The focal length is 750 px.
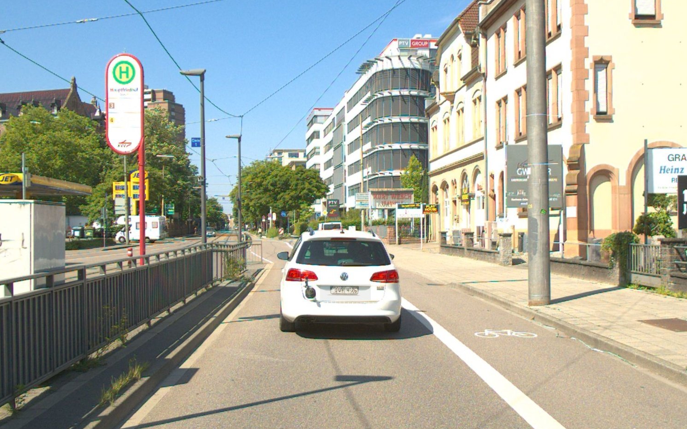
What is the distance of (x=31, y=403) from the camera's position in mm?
5689

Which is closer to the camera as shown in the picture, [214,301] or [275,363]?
[275,363]

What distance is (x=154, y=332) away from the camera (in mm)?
9409

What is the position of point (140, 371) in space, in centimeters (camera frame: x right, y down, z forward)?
(-187, 138, 685)

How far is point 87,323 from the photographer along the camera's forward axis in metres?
7.31

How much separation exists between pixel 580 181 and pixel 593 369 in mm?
20208

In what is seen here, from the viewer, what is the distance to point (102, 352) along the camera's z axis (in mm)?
7733

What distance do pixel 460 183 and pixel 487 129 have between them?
7.28 metres

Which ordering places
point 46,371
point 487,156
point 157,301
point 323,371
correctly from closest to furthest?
point 46,371 → point 323,371 → point 157,301 → point 487,156

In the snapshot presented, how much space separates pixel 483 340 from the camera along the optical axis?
32.5 feet

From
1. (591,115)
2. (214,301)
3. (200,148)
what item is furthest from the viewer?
(591,115)

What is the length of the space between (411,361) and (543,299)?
21.1 feet

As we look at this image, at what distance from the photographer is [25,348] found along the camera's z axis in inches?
226

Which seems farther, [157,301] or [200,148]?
[200,148]

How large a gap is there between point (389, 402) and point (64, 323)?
2.96 meters

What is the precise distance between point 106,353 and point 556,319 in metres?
7.06

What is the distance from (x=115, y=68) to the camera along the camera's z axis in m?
10.8

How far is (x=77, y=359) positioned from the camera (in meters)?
6.94

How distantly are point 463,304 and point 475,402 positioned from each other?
8.49 metres

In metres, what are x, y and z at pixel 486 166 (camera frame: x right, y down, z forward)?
(7.61, -2.40, 39.69)

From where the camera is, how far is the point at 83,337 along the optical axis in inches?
282

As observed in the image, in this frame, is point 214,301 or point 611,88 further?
point 611,88

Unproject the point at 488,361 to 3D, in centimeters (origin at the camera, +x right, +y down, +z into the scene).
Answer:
(163, 157, 832)
